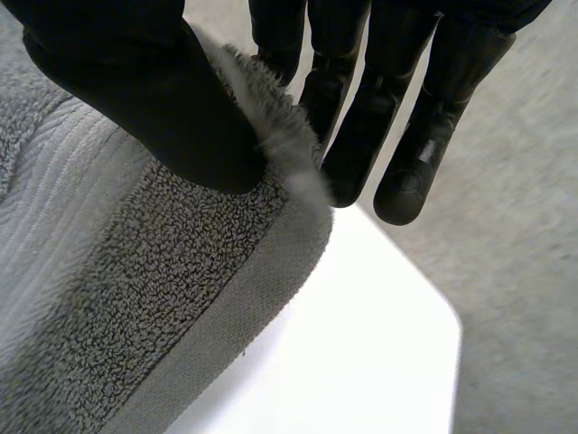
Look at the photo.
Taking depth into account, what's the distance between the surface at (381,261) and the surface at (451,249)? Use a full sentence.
The surface at (381,261) and the surface at (451,249) sit about 14.4 centimetres from each other.
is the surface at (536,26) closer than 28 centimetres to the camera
no
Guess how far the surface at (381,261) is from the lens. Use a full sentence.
The distance between the lens and the surface at (381,261) is 64.3 centimetres.
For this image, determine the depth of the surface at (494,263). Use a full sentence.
Seen from the camera, the surface at (494,263) lies at a depth of 64.1 centimetres.
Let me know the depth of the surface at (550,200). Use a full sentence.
The surface at (550,200) has a depth from the camera of 57.0 centimetres.
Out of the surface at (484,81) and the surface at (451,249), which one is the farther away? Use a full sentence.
Of the surface at (484,81) and the surface at (451,249), the more distant from the viewpoint is the surface at (451,249).
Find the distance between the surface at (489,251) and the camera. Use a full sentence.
The surface at (489,251) is at a depth of 63.9 centimetres.
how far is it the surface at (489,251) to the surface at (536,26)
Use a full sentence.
Taking depth into account, the surface at (489,251) and the surface at (536,26) are 36.3 centimetres apart.
